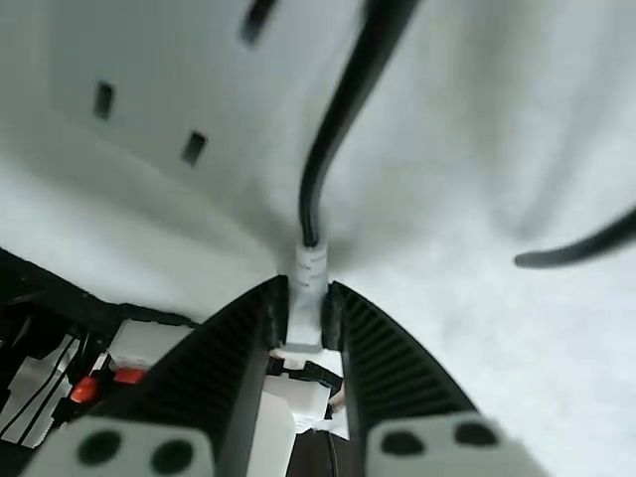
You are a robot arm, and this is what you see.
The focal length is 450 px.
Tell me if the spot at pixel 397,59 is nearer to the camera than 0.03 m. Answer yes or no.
no
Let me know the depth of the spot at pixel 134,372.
about 19.3 cm
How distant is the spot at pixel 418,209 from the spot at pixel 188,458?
about 6.3 cm
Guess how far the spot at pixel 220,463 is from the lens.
about 7.5 cm
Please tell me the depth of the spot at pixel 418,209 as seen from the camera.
about 9.5 cm
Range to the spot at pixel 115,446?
about 7.2 cm
